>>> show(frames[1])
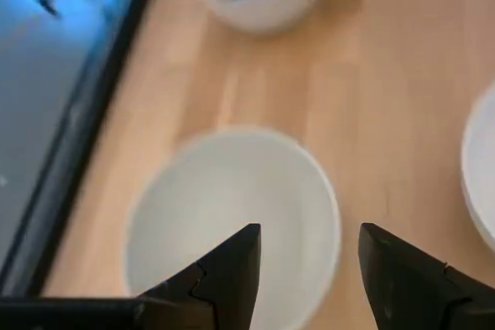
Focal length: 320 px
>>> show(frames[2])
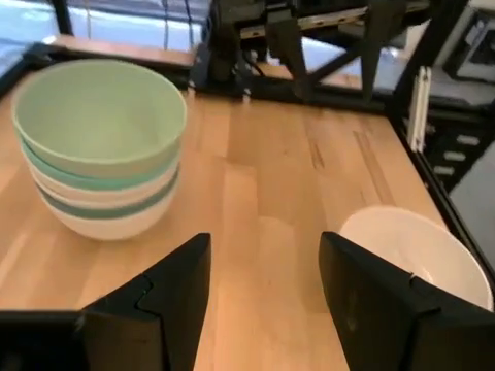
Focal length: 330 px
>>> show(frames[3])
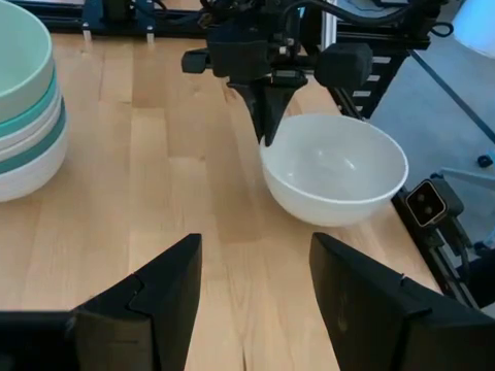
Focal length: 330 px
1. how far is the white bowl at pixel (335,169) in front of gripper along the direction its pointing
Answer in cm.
28.2 centimeters.
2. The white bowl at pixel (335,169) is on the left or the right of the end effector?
Right.
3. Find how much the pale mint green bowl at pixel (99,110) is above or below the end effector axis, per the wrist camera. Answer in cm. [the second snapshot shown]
Up: 1.1 centimeters.
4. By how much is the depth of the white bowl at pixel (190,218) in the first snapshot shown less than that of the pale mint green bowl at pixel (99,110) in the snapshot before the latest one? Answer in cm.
10.5 centimeters.
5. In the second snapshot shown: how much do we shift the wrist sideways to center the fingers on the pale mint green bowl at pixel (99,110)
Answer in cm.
Left: 15.8 centimeters.
